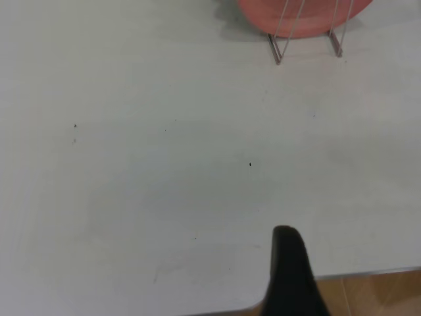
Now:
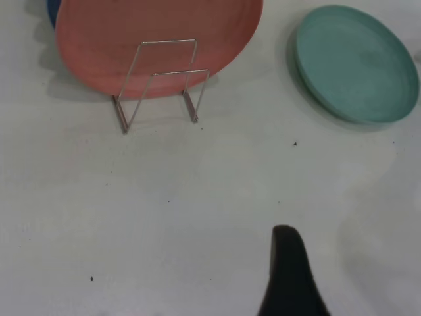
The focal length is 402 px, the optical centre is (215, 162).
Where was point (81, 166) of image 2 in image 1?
[243, 87]
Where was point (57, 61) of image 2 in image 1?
[227, 13]
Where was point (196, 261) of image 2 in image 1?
[337, 163]
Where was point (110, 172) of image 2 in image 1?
[266, 91]
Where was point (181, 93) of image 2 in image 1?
[328, 33]
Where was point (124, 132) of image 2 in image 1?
[278, 63]
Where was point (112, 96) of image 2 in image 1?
[269, 35]
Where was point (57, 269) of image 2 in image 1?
[224, 155]
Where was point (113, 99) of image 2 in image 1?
[269, 38]
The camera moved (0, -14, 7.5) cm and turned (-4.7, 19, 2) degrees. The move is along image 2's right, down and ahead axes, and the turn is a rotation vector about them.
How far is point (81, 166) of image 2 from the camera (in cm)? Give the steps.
Match in image 1: (243, 87)
Lens distortion: small
With the camera's turn undone = (243, 87) rotated by (4.7, -19, -2) degrees = (103, 50)
Parallax in y = 50 - 166 = -116 px
Pixels from centre = 50 - 162 = -112 px
Depth = (focal length * move down - pixels from centre * move ahead) / parallax = (402 * (-14) - (-112) * 7.5) / (-116) = (-5628 - (-840)) / (-116) = -4788 / (-116) = 41.3 cm
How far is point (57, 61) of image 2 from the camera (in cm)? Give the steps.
Match in image 1: (227, 13)
Lens distortion: small
With the camera's turn undone = (227, 13) rotated by (4.7, -19, -2) degrees = (81, -33)
Parallax in y = -33 - 61 = -94 px
Pixels from centre = -33 - 162 = -195 px
Depth = (focal length * move down - pixels from centre * move ahead) / parallax = (402 * (-14) - (-195) * 7.5) / (-94) = (-5628 - (-1462.5)) / (-94) = -4165.5 / (-94) = 44.3 cm
